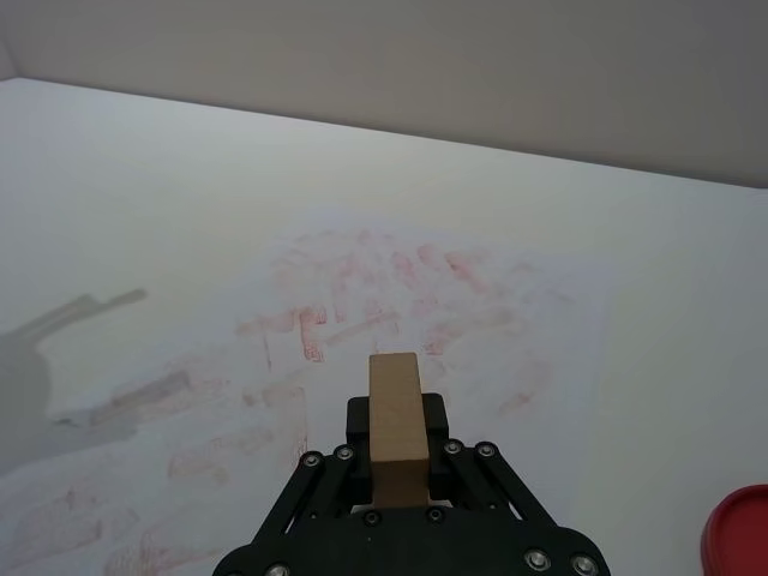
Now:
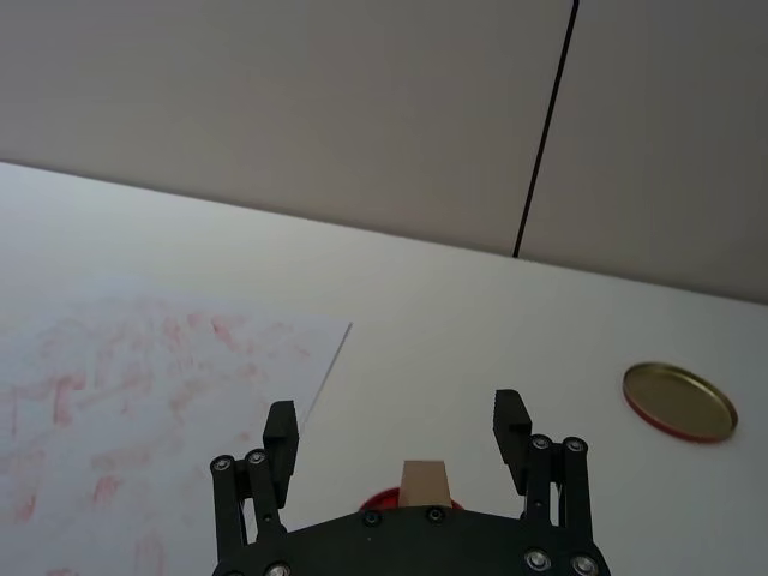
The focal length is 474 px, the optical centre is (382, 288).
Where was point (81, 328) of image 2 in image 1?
[308, 258]
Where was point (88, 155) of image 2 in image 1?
[280, 84]
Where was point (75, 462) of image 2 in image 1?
[337, 404]
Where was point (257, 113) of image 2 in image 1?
[477, 20]
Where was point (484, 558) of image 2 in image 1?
on the gripper
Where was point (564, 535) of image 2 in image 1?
on the gripper
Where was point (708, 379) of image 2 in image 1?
out of view
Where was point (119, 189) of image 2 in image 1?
[311, 119]
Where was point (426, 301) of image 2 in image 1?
[704, 246]
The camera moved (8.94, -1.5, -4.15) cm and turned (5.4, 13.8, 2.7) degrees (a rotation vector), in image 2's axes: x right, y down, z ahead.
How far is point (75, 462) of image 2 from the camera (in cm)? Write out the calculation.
In image 1: (337, 404)
Lens distortion: small
Corrected for the turn = (337, 404) rotated by (-5.4, -13.8, -2.7) degrees = (221, 466)
Shift in x = 221 - 75 = 146 px
Pixels from centre = 221 - 382 = -161 px
Depth = (focal length · move right - pixels from centre · move ahead) / shift = (474 · 8.94 - (-161) · (-4.15)) / 146 = (4237.56 - 668.15) / 146 = 3569.41 / 146 = 24.4 cm
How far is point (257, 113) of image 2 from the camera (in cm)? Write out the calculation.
In image 1: (477, 20)
Lens distortion: small
Corrected for the turn = (477, 20) rotated by (-5.4, -13.8, -2.7) degrees = (349, 78)
Shift in x = 349 - 257 = 92 px
Pixels from centre = 349 - 382 = -33 px
Depth = (focal length · move right - pixels from centre · move ahead) / shift = (474 · 8.94 - (-33) · (-4.15)) / 92 = (4237.56 - 136.95) / 92 = 4100.61 / 92 = 44.6 cm
